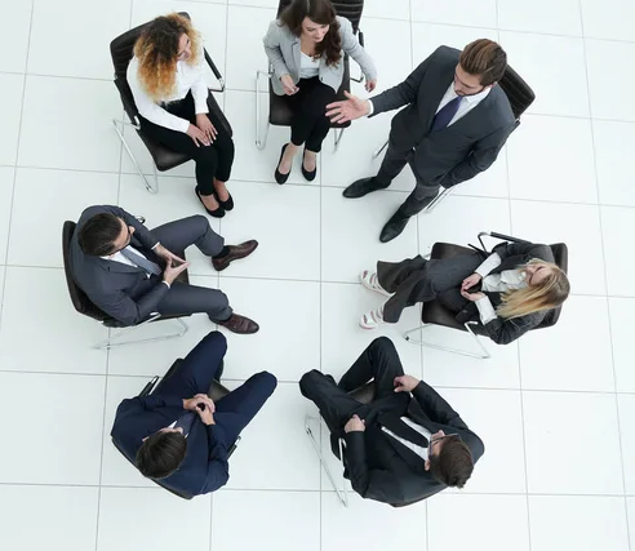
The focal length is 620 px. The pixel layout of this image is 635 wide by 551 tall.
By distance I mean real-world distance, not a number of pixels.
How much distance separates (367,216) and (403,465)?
161cm

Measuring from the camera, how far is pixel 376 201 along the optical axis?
390cm

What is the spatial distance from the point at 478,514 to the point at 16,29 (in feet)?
13.3

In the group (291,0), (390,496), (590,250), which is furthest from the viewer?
(590,250)

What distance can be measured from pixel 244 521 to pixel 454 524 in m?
1.20

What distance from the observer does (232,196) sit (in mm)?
3797

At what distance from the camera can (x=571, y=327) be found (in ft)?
12.7

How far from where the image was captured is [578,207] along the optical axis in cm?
406

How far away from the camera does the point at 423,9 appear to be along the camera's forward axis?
423 centimetres

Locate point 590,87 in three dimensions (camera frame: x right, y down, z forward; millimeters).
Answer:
(1888, -1303, 4260)

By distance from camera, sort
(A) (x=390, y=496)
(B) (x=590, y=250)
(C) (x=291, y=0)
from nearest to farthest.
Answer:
(A) (x=390, y=496)
(C) (x=291, y=0)
(B) (x=590, y=250)

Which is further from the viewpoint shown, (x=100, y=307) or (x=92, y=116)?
(x=92, y=116)

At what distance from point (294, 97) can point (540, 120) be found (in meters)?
1.79

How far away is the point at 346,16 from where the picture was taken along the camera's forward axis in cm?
335

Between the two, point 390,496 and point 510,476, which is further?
point 510,476

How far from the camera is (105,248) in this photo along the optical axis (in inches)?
102

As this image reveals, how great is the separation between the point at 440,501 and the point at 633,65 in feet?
10.7

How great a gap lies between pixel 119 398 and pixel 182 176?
1355 mm

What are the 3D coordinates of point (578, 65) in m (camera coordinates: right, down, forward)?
(1.82, -1.47, 4.30)

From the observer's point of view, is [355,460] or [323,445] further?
[323,445]

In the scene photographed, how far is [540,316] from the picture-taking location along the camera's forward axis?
3016 mm

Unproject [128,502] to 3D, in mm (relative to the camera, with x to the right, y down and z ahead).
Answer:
(-1025, 1233, 3382)

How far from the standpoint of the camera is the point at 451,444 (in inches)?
103
